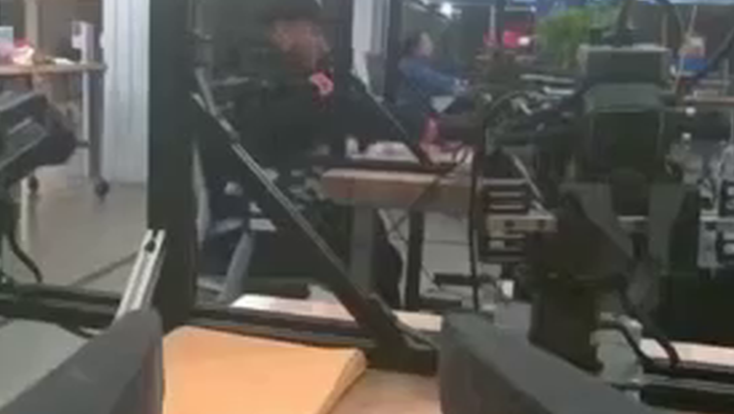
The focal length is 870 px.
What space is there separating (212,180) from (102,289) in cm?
20.8

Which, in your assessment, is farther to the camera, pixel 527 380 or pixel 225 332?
pixel 225 332

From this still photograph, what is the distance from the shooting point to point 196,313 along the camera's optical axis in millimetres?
855

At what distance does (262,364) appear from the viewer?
72.5 cm

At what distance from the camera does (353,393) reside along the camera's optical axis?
72.4 cm

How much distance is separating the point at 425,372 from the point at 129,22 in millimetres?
5149

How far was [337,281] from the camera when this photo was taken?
0.79 meters

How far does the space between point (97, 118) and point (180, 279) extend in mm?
4987

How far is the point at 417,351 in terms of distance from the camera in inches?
30.79

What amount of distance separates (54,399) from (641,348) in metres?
0.79

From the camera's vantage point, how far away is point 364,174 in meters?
2.14

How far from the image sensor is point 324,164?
2.31 meters

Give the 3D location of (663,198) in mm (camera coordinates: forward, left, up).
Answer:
(592, -186, 5)

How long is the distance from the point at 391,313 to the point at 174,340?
19.7 centimetres

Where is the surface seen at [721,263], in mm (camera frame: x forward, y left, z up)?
(596, -223, -36)

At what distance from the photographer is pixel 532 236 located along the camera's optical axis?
59.9 centimetres

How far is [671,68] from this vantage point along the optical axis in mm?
670

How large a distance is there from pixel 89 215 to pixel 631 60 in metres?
4.50

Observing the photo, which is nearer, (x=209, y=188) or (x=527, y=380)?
(x=527, y=380)

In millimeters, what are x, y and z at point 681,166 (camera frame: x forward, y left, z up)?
(607, -202, 26)
